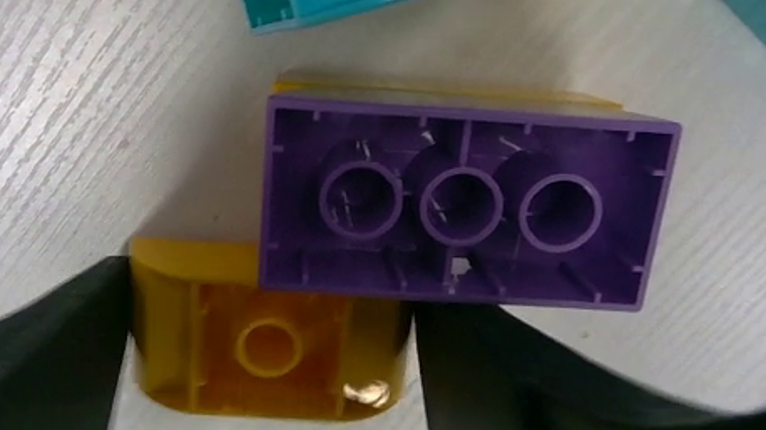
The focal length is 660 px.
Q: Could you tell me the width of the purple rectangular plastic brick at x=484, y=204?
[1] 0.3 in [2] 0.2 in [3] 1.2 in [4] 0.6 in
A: [3] 1.2 in
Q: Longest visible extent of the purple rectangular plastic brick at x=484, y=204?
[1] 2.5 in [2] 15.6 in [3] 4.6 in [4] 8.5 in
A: [1] 2.5 in
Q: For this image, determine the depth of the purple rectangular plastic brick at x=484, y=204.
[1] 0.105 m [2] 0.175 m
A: [1] 0.105 m
